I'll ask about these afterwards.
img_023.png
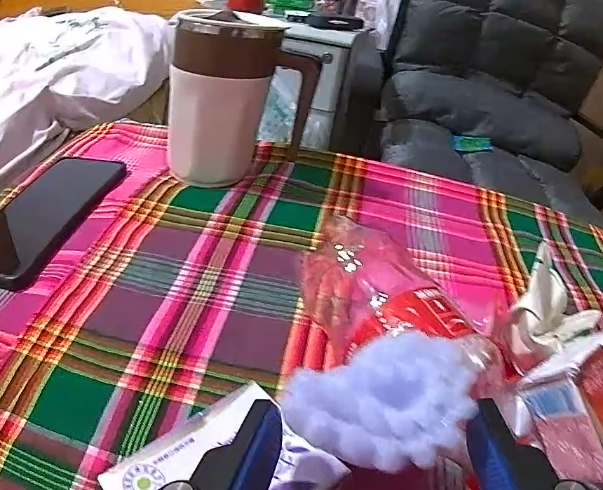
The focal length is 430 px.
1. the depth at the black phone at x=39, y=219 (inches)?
10.8 in
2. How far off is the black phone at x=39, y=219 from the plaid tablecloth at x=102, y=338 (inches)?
5.2 in
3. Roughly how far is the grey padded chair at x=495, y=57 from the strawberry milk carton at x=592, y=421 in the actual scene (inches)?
30.6 in
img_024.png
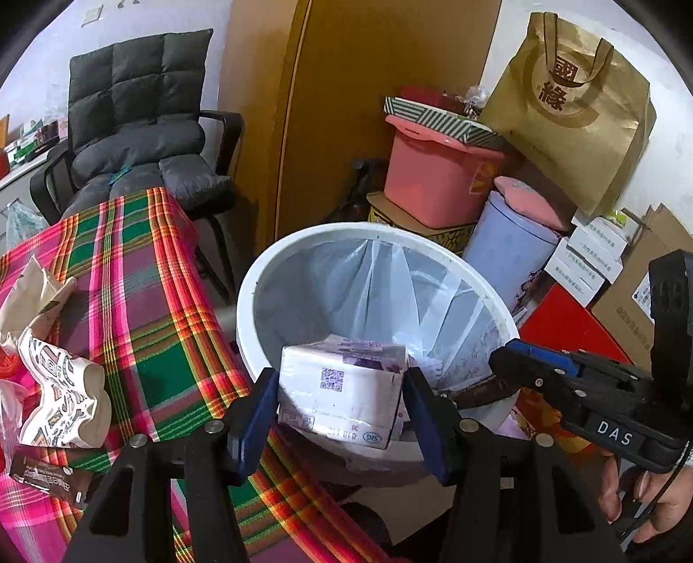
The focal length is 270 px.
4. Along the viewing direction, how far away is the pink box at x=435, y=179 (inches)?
19.4 in
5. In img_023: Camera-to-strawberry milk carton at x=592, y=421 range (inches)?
4.8 in
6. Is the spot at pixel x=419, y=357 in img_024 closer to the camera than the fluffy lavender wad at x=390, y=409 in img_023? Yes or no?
no
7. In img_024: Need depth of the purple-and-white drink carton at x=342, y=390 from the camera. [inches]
3.7 in
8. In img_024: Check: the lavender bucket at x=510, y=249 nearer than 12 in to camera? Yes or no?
no
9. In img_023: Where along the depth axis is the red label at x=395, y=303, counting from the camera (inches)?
6.7 in
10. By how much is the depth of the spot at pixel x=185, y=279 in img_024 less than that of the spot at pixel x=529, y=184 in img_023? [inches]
15.8 in
